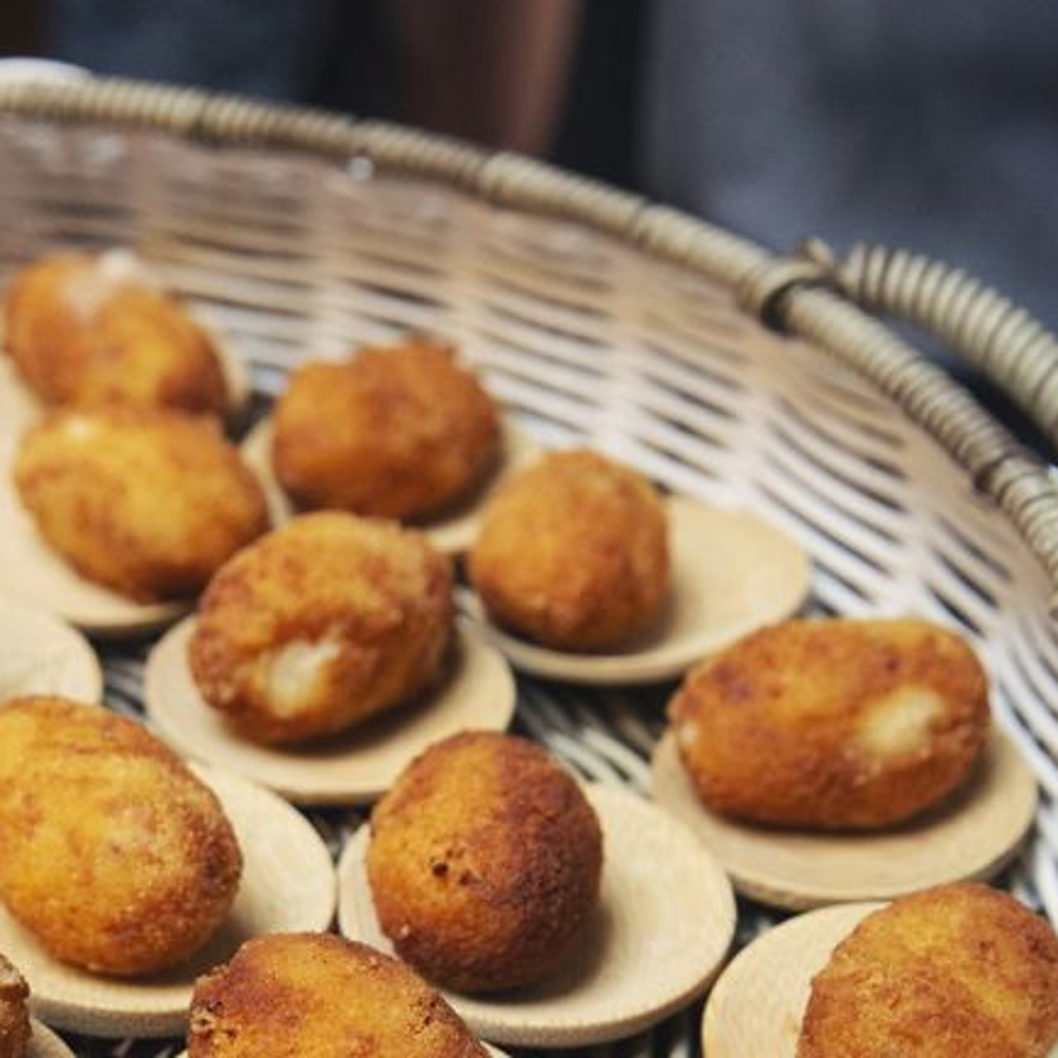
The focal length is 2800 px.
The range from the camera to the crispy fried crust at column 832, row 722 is 46.6 centimeters.
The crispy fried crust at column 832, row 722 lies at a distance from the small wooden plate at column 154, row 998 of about 12.2 centimeters.
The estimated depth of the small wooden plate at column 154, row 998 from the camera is 43.4 centimeters.
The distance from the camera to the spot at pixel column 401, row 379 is 54.3 centimeters.
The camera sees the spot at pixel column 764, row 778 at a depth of 46.9 centimeters.
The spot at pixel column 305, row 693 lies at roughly 47.8 centimeters from the camera.
